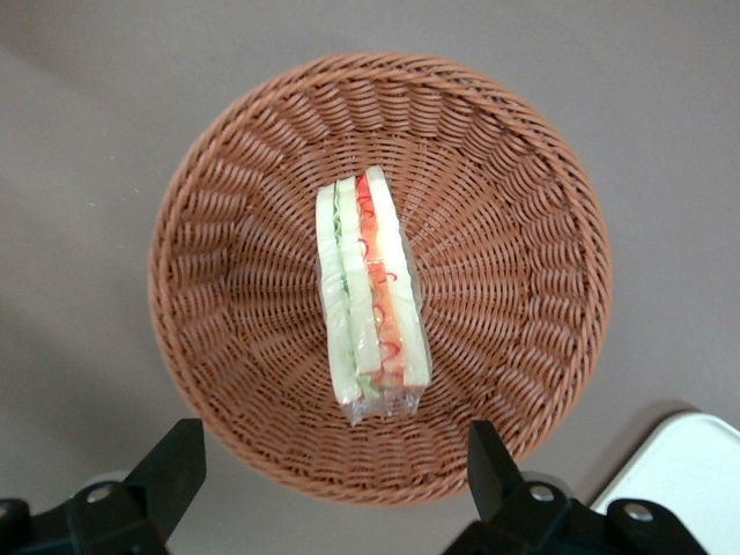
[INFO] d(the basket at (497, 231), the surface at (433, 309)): 7.2 cm
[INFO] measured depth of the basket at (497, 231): 31.8 cm
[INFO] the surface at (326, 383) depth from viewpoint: 33.8 cm
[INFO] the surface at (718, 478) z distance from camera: 35.8 cm
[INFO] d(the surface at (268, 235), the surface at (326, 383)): 11.8 cm
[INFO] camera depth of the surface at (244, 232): 32.3 cm
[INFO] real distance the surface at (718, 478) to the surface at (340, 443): 30.4 cm
